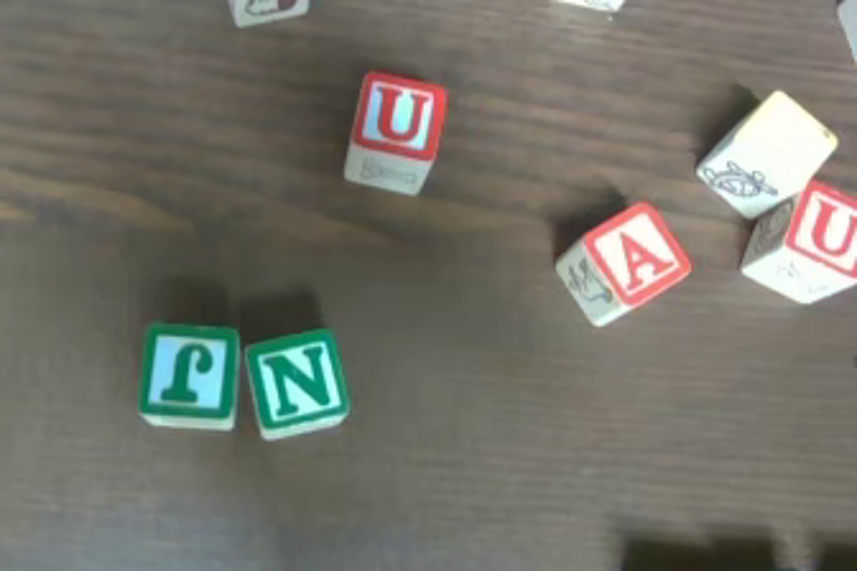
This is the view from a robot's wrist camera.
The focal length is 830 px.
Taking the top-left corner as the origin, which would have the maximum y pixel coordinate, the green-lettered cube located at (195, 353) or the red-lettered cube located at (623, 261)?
the green-lettered cube

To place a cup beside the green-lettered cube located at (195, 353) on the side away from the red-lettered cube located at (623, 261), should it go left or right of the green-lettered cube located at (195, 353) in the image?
left

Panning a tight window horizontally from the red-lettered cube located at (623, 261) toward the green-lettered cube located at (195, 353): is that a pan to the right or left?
left

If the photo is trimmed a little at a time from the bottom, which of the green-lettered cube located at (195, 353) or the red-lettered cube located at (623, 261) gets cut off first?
the green-lettered cube

